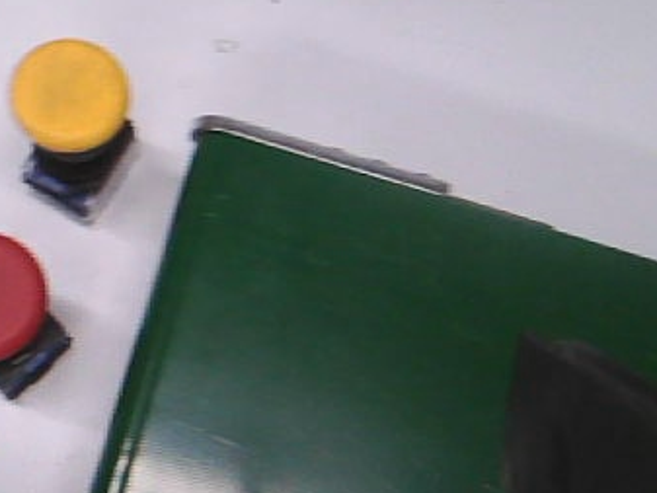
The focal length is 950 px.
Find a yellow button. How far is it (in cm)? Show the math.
Location: (69, 86)
Edge pixels: (12, 96), (127, 96)
Span in the image = 127 - 12 = 115 px
Real span ≈ 3.6 cm
Distance from the camera = focal length * real span / span in the image = 950 * 3.6 / 115 = 29.7 cm
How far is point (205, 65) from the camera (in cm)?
38.2
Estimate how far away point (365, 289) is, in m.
0.284
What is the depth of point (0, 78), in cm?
37.7
